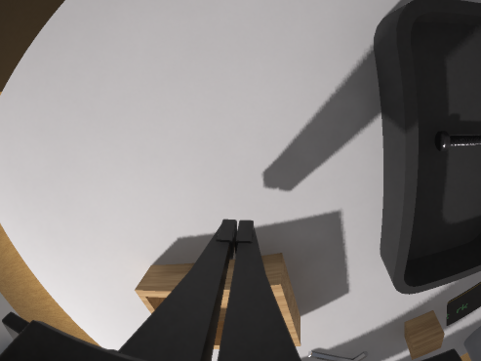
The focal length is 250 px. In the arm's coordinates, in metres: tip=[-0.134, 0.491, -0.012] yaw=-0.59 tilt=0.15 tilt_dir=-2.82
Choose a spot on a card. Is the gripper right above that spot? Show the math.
Card: at (478, 294)
Spot straight below the gripper: (243, 212)
Gap right in the image: about 0.237 m
Gap up in the image: about -0.095 m
Image right, in the arm's axes = (cos(yaw), sin(yaw)) = (cos(-0.59), sin(-0.59)) = (0.831, -0.556)
Image up, in the arm's axes = (-sin(yaw), cos(yaw)) = (0.556, 0.831)
Move = gap right * image right + gap up * image up = 0.237 * (0.831, -0.556) + (-0.095) * (0.556, 0.831) = (0.144, -0.211) m
Goal = tip + move = (-0.134, 0.491) + (0.144, -0.211) = (0.010, 0.280) m
Length of the move = sqrt(0.144^2 + (-0.211)^2) = 0.255 m
Lined up (within 0.02 m)? 0.255 >= 0.02, so no
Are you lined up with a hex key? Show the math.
Hex key: at (338, 358)
Spot straight below the gripper: (243, 212)
Gap right in the image: about 0.098 m
Gap up in the image: about -0.173 m
Image right, in the arm's axes = (cos(yaw), sin(yaw)) = (cos(-0.59), sin(-0.59)) = (0.831, -0.556)
Image up, in the arm's axes = (-sin(yaw), cos(yaw)) = (0.556, 0.831)
Move = gap right * image right + gap up * image up = 0.098 * (0.831, -0.556) + (-0.173) * (0.556, 0.831) = (-0.015, -0.198) m
Goal = tip + move = (-0.134, 0.491) + (-0.015, -0.198) = (-0.149, 0.293) m
Length of the move = sqrt((-0.015)^2 + (-0.198)^2) = 0.199 m
Lined up (within 0.02 m)? 0.199 >= 0.02, so no
